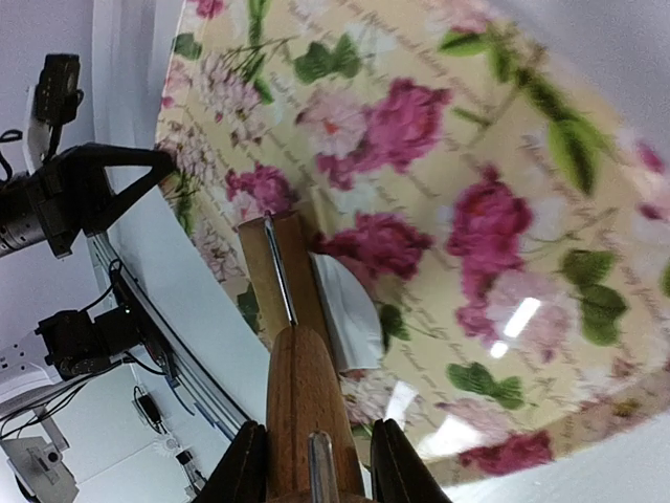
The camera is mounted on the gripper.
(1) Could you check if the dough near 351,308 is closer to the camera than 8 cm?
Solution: no
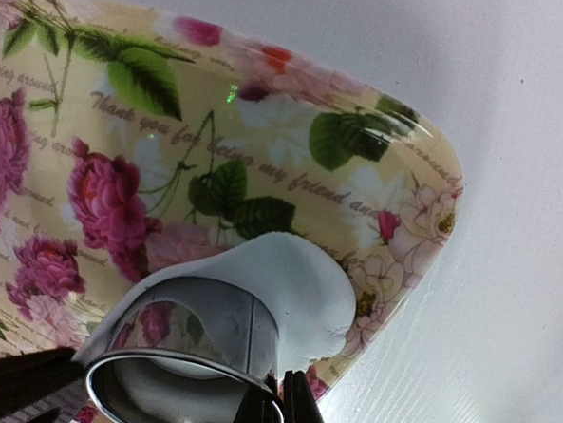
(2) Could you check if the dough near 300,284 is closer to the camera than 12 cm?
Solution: yes
